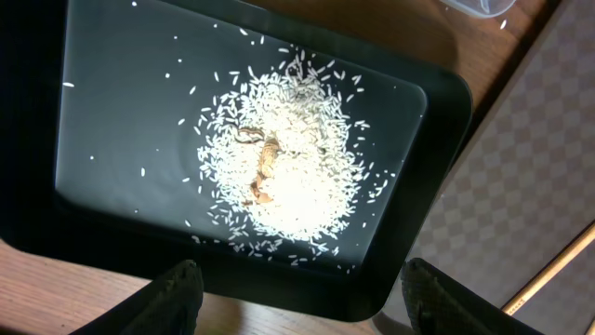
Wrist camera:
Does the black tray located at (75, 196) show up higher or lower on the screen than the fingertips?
The black tray located at (75, 196) is higher in the photo.
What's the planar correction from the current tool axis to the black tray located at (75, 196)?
The gripper should go 169 millimeters to the left and 47 millimeters down.
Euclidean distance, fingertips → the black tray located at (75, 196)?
Something like 214 millimeters.
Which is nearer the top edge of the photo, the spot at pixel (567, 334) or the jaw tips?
The jaw tips are nearer the top of the photo than the spot at pixel (567, 334).
